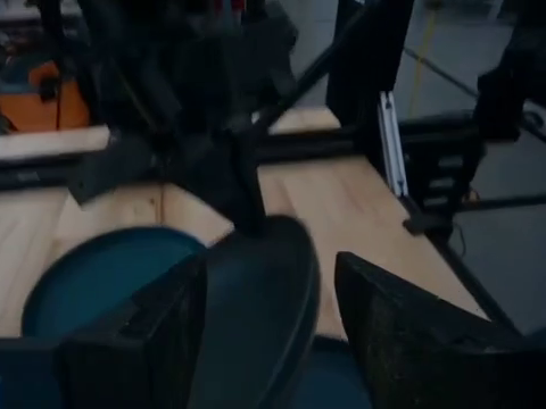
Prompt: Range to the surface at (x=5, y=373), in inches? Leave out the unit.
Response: 1.3

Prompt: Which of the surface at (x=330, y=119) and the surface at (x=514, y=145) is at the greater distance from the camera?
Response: surface at (x=514, y=145)

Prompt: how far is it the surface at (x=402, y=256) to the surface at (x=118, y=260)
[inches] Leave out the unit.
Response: 13.2

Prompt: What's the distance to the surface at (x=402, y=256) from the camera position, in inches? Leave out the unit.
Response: 18.0

